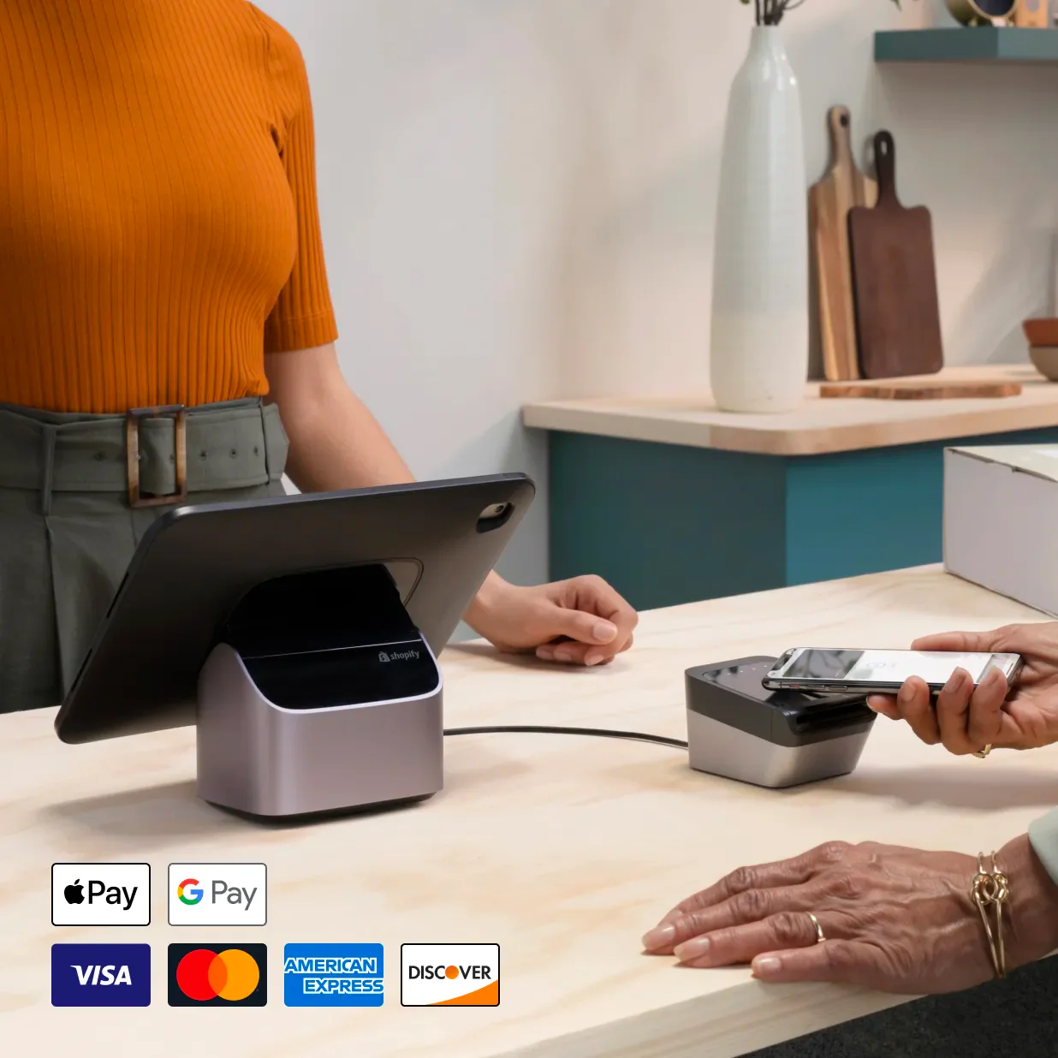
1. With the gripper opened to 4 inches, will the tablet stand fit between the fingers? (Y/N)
N
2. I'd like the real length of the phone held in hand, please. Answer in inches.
5.4 inches, roughly.
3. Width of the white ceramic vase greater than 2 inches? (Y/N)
Y
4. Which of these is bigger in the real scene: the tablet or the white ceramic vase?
bigger is the white ceramic vase
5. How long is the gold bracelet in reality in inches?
It's about 2.3 inches long.
